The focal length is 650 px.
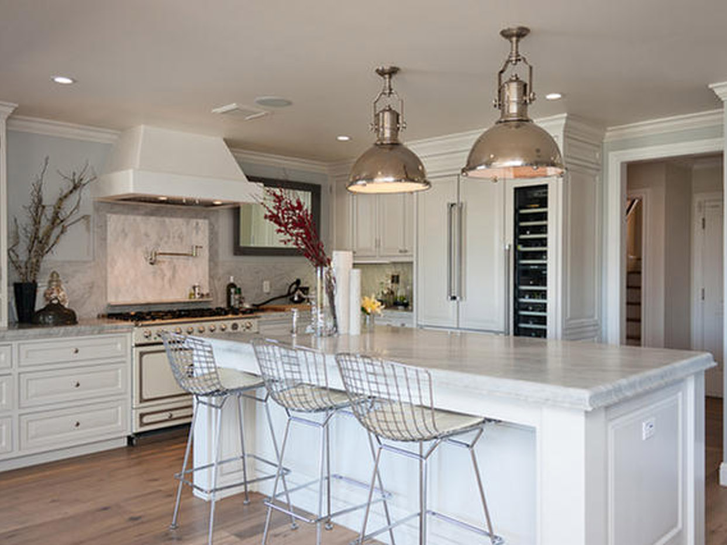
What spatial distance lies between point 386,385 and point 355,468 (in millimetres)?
1131

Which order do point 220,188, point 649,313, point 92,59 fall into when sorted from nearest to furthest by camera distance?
point 92,59, point 220,188, point 649,313

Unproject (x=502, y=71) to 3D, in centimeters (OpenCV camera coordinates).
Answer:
(66, -95, 306)

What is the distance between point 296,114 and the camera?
15.2 feet

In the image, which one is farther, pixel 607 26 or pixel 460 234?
pixel 460 234

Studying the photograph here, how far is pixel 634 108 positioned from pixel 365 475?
3.04 metres

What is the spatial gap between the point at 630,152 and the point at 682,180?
2.02m

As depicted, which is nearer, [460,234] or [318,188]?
[460,234]

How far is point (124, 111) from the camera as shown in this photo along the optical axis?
15.0 ft

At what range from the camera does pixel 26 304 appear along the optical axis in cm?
478

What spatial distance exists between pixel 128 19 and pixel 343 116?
1981 millimetres

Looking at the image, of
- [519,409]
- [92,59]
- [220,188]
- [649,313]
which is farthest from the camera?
[649,313]

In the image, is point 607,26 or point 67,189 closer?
point 607,26

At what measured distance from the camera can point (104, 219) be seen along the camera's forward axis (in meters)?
5.33

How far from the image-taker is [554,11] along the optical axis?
2.77 meters

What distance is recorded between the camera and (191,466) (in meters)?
4.30

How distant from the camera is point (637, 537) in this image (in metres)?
2.45

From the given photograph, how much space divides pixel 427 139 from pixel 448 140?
206 millimetres

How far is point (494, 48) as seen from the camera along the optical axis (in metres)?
3.23

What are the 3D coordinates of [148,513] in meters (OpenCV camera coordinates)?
(-1.17, 1.31, 3.57)

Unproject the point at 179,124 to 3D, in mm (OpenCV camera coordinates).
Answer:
(-1395, -1123, 4979)

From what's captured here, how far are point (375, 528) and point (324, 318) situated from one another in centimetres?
112

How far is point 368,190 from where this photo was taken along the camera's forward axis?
11.9ft
